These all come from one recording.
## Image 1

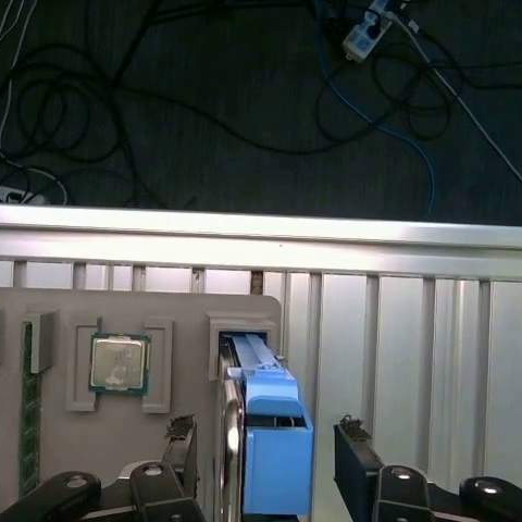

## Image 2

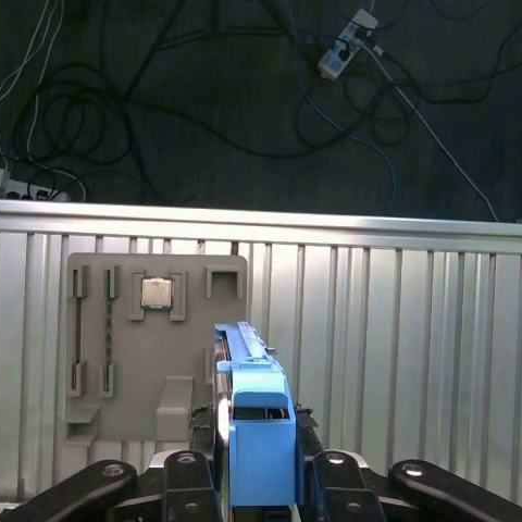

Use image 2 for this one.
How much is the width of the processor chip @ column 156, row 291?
The real-world width of the processor chip @ column 156, row 291 is close to 3.4 centimetres.
